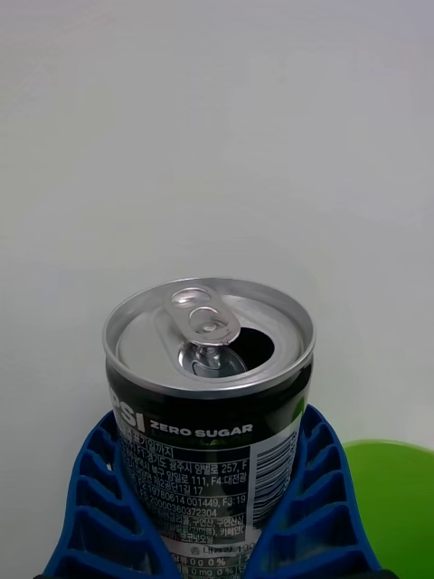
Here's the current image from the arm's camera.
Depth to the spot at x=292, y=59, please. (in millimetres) 221 millimetres
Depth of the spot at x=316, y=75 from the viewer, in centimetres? 23 centimetres
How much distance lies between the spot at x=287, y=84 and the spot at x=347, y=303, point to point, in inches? 7 inches
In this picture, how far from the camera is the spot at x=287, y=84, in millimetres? 222 millimetres
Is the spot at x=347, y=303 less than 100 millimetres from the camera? No
